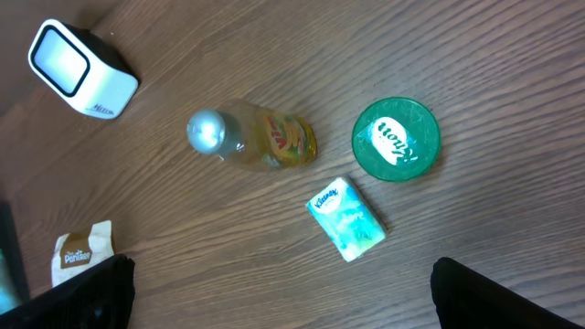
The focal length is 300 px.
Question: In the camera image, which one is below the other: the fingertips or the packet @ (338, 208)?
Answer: The fingertips

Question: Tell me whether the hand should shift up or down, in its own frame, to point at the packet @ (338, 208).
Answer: Down

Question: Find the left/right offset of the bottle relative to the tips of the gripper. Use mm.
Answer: 24mm left

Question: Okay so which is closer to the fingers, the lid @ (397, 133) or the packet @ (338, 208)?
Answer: The lid

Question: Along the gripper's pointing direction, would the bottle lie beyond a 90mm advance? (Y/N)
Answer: Y

